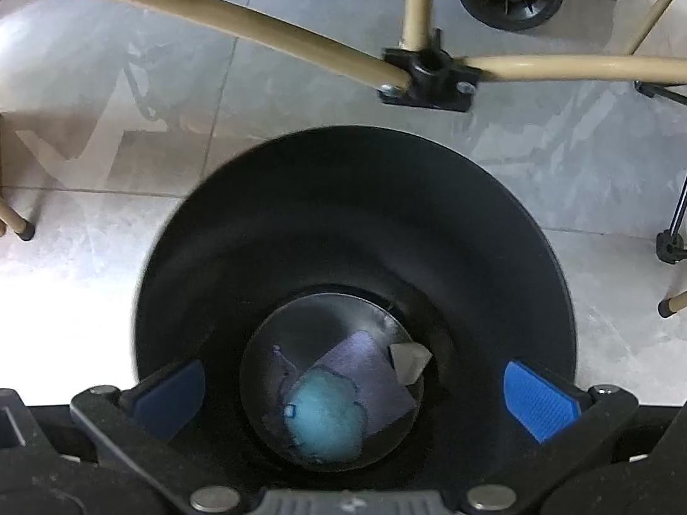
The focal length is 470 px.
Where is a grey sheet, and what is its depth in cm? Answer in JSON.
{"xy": [359, 368], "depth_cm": 45.8}
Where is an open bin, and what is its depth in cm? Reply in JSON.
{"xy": [359, 177], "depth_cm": 28.7}
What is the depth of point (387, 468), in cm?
41.7
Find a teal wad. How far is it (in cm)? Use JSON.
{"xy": [323, 420], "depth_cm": 38.8}
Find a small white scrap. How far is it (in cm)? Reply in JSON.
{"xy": [408, 359], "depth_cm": 46.1}
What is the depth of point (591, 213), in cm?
57.4
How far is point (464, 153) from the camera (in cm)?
58.4
